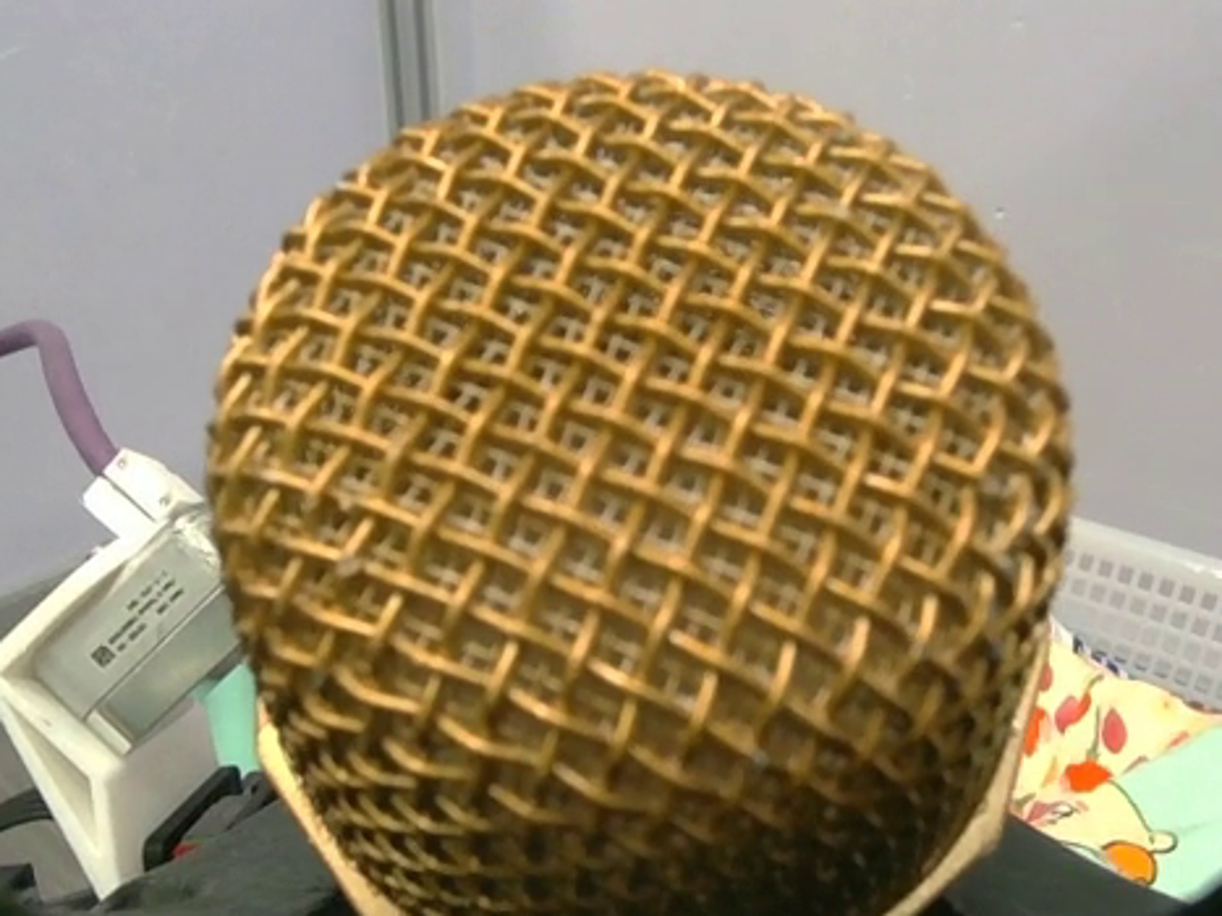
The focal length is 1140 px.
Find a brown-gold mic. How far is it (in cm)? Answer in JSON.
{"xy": [645, 446], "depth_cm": 6.2}
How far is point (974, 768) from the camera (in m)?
0.07
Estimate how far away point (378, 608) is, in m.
0.06
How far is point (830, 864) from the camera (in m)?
0.07
